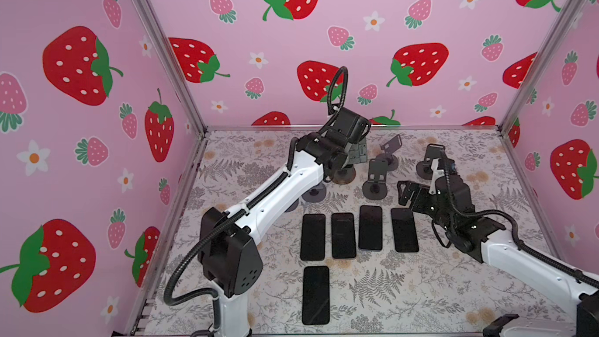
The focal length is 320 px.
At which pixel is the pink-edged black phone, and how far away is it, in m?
(343, 233), 0.952 m
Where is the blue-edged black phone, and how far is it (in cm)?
(370, 216), 100.1 cm
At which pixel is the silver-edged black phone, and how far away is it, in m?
(405, 238), 0.937 m
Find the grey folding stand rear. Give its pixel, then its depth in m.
(390, 146), 1.080 m
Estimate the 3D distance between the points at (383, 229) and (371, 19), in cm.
62.8
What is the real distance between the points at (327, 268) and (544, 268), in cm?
53.6
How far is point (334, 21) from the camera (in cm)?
95.3
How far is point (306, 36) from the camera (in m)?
0.978
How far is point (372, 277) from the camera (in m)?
0.877
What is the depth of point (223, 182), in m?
1.081
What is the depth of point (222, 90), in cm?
113.0
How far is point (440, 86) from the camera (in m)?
1.130
